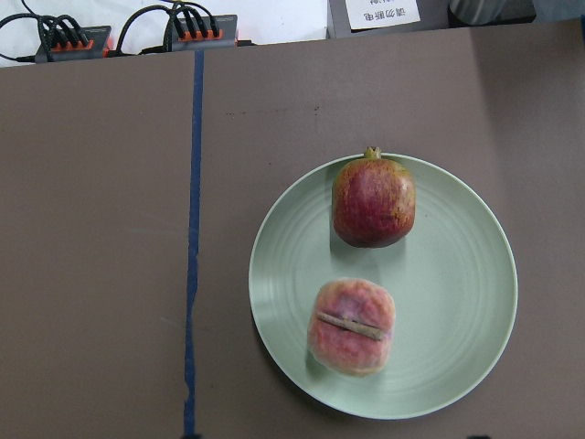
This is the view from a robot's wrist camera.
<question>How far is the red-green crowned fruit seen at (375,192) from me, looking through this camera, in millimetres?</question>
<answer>roughly 334 millimetres</answer>
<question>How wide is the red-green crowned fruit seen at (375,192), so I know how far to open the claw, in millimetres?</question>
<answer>roughly 66 millimetres</answer>
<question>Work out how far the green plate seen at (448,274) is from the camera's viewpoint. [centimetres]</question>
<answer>roughly 38.1 centimetres</answer>
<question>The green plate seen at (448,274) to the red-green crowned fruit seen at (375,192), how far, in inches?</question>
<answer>roughly 4.5 inches</answer>
